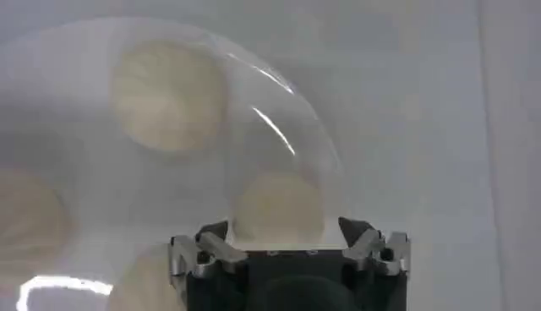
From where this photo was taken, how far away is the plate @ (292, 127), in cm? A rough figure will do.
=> 23 cm or so.
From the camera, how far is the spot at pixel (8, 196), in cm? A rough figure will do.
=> That's 18 cm.
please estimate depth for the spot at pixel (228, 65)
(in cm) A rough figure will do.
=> It's 22 cm away.
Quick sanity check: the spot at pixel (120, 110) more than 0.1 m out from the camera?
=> Yes.
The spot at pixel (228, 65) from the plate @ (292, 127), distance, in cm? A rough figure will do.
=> My estimate is 7 cm.
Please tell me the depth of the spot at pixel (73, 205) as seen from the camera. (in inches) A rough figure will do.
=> It's 8 in away.
